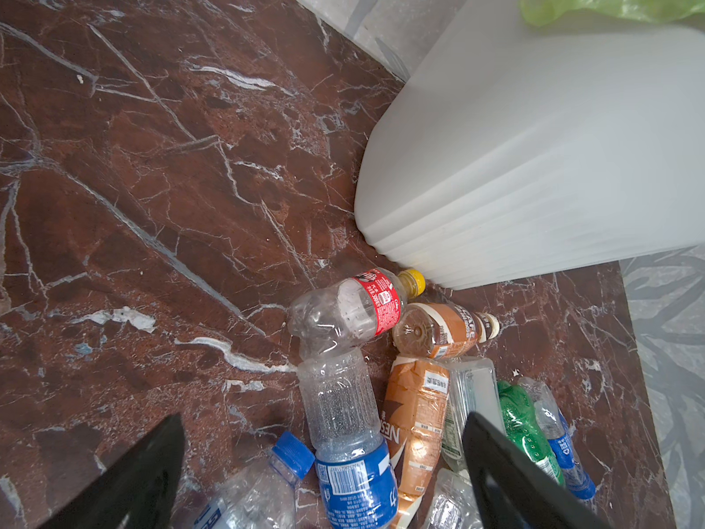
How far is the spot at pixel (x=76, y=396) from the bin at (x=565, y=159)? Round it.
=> Roughly 14 inches
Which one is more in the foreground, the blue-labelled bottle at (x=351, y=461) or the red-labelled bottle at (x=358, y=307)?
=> The blue-labelled bottle
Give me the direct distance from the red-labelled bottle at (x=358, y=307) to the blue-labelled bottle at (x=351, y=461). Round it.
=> Roughly 4 inches
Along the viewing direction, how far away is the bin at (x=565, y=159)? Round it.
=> Roughly 8 inches
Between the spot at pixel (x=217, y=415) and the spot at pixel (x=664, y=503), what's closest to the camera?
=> The spot at pixel (x=217, y=415)
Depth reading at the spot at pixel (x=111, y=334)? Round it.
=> Roughly 8 inches
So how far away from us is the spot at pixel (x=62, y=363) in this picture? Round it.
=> Roughly 8 inches
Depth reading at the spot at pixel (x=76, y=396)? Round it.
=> Roughly 8 inches
